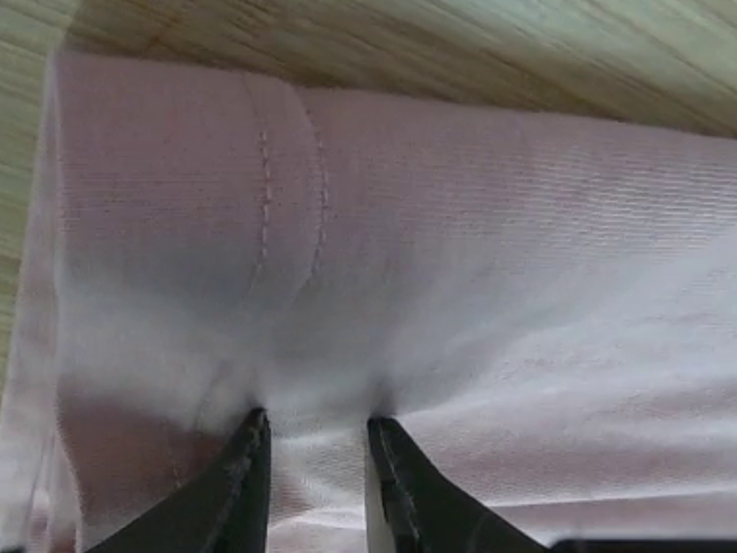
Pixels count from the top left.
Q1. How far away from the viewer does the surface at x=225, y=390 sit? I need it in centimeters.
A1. 13.3 cm

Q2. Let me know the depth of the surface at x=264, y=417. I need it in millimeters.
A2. 136 mm

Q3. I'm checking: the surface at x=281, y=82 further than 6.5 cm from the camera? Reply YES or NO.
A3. YES

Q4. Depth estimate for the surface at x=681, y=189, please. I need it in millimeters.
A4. 113 mm

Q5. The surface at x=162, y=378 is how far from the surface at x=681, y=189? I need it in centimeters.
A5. 8.6 cm

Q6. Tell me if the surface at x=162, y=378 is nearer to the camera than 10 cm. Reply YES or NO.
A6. NO

